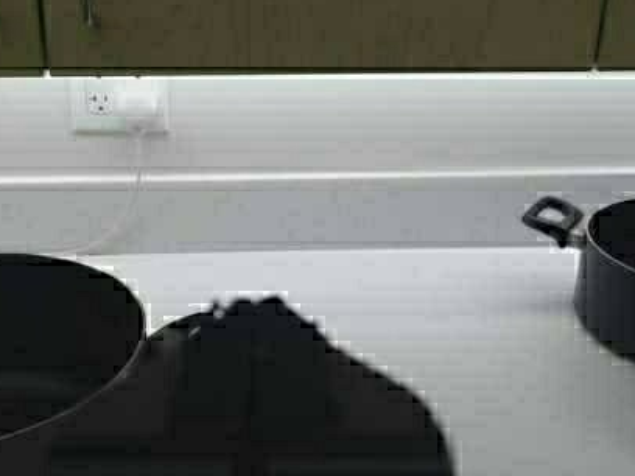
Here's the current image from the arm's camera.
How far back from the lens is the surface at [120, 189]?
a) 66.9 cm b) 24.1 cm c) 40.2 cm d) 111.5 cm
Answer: d)
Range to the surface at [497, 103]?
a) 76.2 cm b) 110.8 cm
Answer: b)
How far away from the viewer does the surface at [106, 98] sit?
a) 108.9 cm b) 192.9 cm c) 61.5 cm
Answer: a)
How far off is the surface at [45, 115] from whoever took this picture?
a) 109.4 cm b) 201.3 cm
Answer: a)
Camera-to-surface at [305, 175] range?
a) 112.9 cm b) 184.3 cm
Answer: a)
